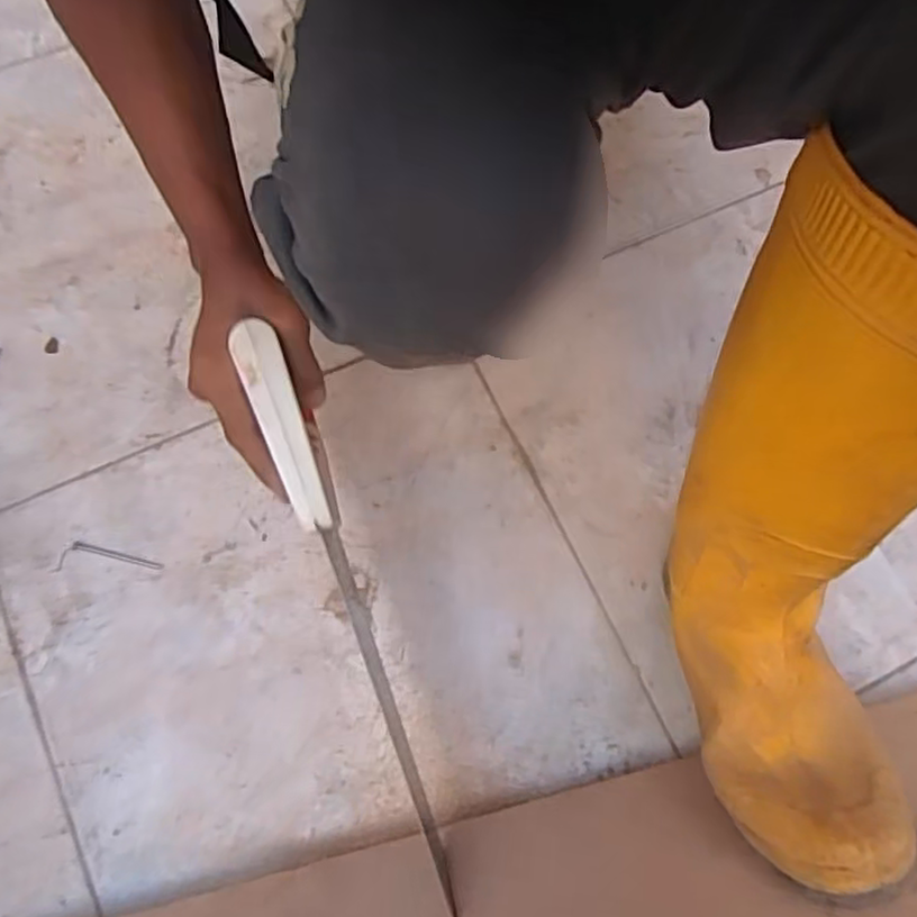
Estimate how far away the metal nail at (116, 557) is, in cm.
56.1
